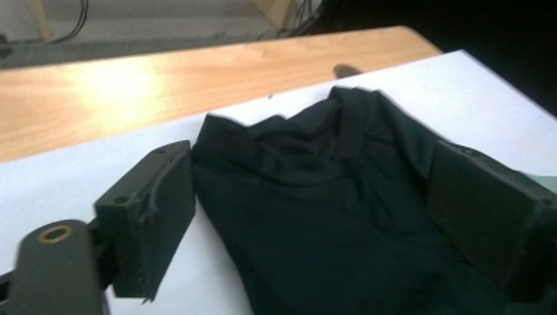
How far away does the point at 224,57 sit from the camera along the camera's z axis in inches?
12.69

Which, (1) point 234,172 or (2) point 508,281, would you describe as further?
(1) point 234,172

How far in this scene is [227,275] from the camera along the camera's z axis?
0.529 ft

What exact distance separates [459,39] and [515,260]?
1.038 metres

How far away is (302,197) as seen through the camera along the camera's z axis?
0.187 meters

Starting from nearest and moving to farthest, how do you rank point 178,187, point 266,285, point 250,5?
point 178,187 → point 266,285 → point 250,5

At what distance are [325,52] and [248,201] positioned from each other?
286mm

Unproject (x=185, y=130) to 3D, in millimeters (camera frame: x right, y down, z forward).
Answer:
(-64, -18, 215)

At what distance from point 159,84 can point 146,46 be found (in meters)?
1.290

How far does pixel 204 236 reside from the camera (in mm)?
171

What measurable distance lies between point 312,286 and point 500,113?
0.382 m

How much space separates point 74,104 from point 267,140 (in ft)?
0.467

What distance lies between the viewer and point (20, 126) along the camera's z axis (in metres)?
0.201

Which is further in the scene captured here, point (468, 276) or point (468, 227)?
point (468, 276)

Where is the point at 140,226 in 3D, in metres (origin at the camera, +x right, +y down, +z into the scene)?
(-0.032, 0.016, 0.072)

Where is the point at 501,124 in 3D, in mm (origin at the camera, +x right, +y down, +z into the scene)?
(267, -39, 373)

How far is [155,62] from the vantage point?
0.928 ft

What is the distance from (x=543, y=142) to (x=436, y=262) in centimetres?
31.5

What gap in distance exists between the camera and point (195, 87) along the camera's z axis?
0.912ft

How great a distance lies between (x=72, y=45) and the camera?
4.114 ft

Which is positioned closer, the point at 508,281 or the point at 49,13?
the point at 508,281

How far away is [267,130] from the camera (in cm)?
22.5

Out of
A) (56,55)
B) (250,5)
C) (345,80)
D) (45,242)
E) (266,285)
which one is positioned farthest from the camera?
(250,5)
